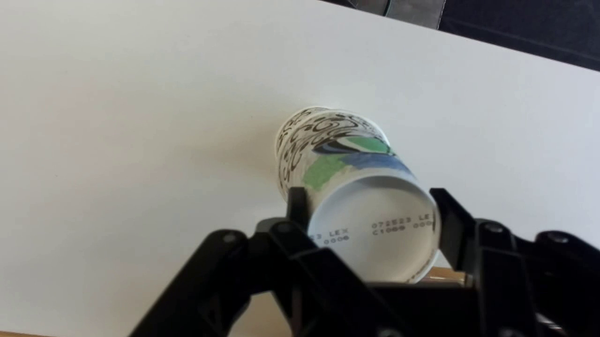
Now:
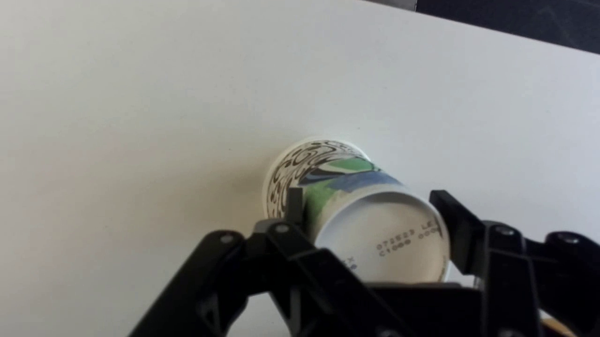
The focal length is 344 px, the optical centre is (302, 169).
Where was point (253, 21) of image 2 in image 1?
[274, 24]
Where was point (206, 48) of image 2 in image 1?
[238, 43]
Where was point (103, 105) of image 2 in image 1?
[165, 80]
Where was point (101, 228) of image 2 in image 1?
[159, 166]
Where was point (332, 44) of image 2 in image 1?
[332, 44]
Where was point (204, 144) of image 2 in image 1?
[233, 113]
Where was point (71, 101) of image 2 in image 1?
[145, 76]
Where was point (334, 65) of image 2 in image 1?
[332, 60]
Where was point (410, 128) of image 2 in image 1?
[389, 111]
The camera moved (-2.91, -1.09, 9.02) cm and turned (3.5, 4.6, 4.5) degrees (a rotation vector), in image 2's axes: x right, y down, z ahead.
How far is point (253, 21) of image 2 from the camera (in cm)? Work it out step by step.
In image 1: (274, 24)
Lens distortion: small
Corrected for the turn = (274, 24) rotated by (-3.5, -4.6, -4.5) degrees = (237, 50)
Shift in y = 50 - 21 = 29 px
Pixels from centre = 50 - 169 = -119 px
Depth = (focal length * move down - pixels from centre * move ahead) / shift = (344 * (-1.09) - (-119) * 9.02) / 29 = (-374.96 - (-1073.38)) / 29 = 698.42 / 29 = 24.1 cm
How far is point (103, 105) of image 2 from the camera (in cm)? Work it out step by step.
In image 1: (165, 80)
Lens distortion: small
Corrected for the turn = (165, 80) rotated by (-3.5, -4.6, -4.5) degrees = (128, 112)
Shift in x = 128 - 103 = 25 px
Pixels from centre = 128 - 302 = -174 px
Depth = (focal length * move right - pixels from centre * move ahead) / shift = (344 * (-2.91) - (-174) * 9.02) / 25 = (-1001.04 - (-1569.48)) / 25 = 568.44 / 25 = 22.7 cm
